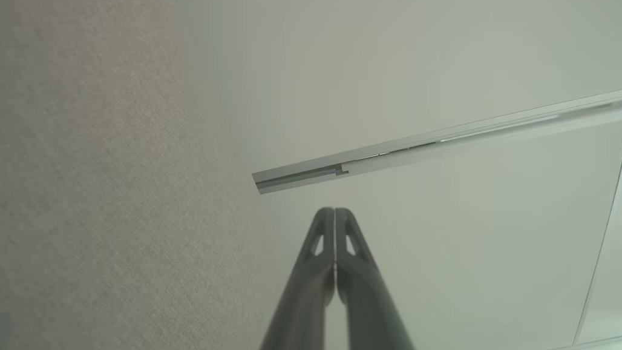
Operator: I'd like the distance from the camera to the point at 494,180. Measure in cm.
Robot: 71.7 centimeters
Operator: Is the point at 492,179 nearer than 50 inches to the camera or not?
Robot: Yes
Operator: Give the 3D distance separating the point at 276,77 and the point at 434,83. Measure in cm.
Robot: 34.3 centimeters
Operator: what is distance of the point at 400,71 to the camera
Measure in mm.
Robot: 637 millimeters
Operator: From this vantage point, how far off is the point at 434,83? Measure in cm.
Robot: 63.5 centimeters
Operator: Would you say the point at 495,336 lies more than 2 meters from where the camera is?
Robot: No
